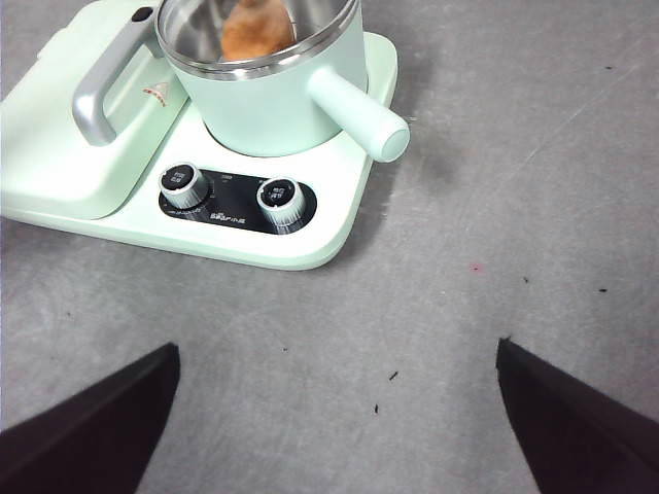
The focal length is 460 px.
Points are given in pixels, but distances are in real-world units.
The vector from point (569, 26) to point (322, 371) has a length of 44 cm.
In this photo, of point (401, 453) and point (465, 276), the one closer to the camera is point (401, 453).
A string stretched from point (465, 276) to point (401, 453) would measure 14 cm.
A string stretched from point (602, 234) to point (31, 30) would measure 78 cm.
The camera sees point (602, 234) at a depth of 36 cm.
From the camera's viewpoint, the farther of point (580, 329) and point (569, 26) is point (569, 26).
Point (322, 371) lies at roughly 34 cm from the camera.
